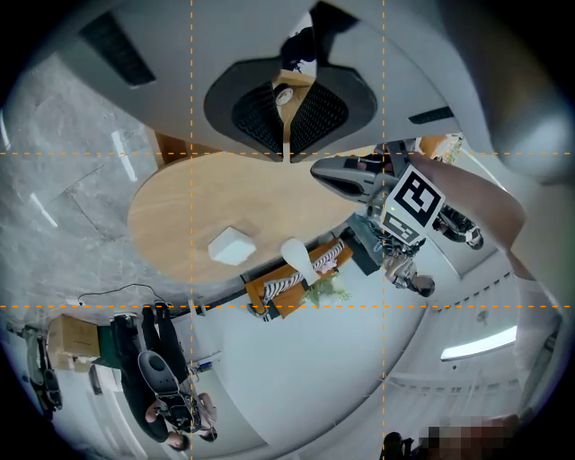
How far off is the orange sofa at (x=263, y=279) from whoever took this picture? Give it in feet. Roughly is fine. ~5 feet.
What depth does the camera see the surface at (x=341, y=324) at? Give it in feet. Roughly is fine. ~6 feet.
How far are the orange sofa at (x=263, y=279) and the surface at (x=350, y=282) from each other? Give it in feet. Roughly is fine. ~6 feet.
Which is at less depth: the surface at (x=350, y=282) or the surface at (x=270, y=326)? The surface at (x=270, y=326).
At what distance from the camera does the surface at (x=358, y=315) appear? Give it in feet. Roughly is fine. ~6 feet.
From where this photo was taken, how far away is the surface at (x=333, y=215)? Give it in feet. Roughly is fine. ~2 feet.
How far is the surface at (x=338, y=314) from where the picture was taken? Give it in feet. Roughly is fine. ~6 feet.
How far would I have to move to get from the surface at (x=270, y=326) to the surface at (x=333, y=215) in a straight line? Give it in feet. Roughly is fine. ~6 feet.
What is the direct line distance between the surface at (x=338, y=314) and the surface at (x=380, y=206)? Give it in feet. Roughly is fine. ~8 feet.
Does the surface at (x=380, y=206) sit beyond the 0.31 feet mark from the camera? Yes.
